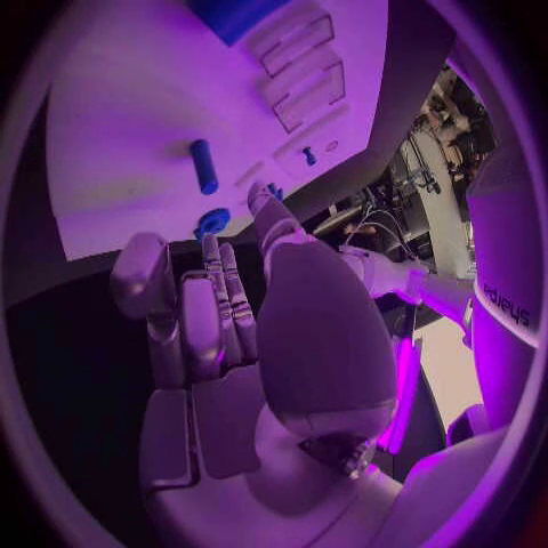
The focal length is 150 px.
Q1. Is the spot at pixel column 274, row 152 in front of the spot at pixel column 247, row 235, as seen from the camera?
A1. Yes

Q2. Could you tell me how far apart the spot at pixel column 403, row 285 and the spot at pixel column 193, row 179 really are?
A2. 58.7 centimetres

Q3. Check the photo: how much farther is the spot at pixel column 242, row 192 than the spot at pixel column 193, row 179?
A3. 9.1 centimetres

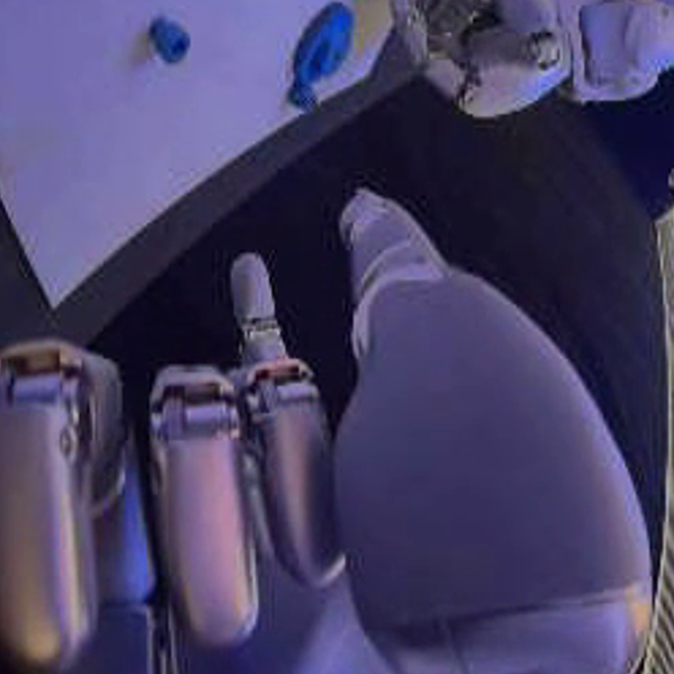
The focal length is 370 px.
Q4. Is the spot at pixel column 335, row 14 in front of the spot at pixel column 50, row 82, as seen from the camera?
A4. No

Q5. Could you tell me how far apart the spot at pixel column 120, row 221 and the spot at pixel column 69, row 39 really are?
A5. 12.5 centimetres

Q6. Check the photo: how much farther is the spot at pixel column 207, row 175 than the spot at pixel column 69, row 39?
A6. 17.5 centimetres

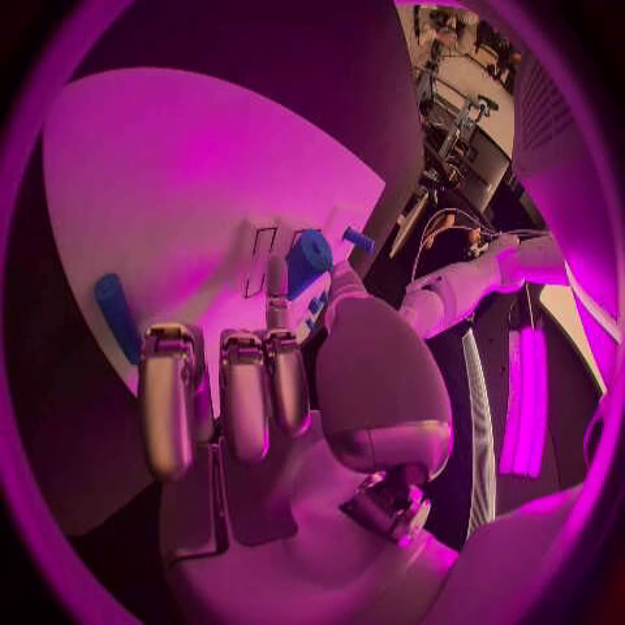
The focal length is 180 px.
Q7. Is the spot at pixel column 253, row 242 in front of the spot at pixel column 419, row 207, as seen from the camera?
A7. Yes

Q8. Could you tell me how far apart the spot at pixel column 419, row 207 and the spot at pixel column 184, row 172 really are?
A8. 182.4 centimetres

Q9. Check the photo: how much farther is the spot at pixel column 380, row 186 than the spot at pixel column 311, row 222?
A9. 9.1 centimetres

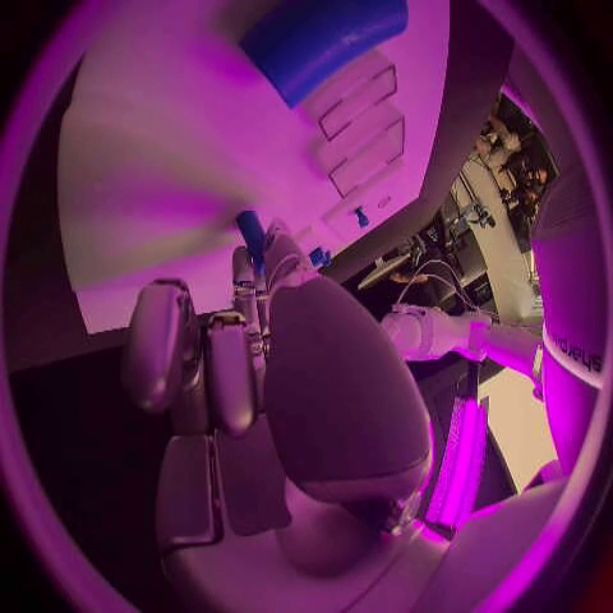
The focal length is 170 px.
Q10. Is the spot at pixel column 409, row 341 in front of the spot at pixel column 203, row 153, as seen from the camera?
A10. No

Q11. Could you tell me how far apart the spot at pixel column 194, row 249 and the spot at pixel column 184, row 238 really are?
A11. 1.7 centimetres

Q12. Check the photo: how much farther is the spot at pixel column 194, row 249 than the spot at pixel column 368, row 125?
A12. 4.2 centimetres

